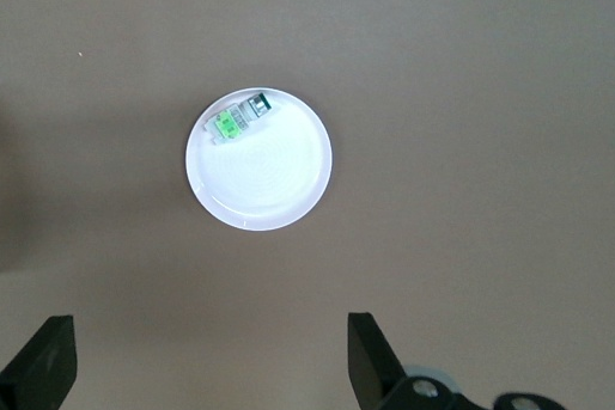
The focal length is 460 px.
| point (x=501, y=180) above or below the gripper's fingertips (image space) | Above |
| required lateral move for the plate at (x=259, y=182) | Right |
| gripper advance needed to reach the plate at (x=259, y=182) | 44.1 centimetres |
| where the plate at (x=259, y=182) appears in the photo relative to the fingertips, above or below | Above |
